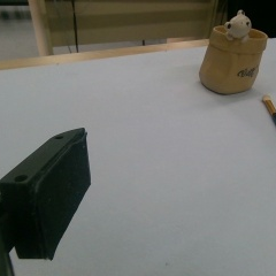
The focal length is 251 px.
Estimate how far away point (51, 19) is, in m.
1.352
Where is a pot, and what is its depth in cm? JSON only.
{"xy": [234, 63], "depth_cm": 32.4}
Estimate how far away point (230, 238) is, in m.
0.175
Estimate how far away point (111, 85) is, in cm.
34.5
